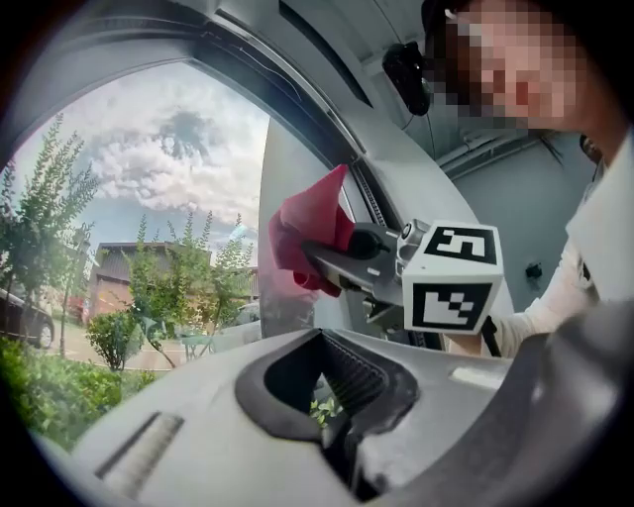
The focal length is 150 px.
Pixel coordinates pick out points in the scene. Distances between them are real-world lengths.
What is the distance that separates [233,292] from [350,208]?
2.01 m

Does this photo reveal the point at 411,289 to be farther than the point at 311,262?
No

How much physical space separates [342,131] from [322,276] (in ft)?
1.92

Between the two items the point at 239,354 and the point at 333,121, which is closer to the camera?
the point at 239,354

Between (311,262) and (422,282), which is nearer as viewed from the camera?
(422,282)

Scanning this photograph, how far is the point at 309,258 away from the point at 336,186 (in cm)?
7.4

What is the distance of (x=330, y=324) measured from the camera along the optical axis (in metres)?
0.50

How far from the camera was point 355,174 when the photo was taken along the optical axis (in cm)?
52.7

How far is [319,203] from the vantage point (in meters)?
0.13

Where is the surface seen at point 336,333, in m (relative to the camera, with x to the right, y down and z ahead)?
(0.013, 0.055, 0.097)

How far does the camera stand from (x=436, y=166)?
404mm

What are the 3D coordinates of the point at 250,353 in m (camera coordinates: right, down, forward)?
(-0.037, 0.054, 0.069)

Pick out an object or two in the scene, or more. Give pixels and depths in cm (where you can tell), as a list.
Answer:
- pane (150,219)
- cloth (309,233): 14.6 cm

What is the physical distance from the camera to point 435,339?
0.30 meters

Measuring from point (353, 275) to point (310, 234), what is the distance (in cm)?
5.7

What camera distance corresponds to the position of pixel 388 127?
0.55m

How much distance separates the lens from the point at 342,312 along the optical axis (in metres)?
0.46

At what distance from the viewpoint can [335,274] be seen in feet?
0.46
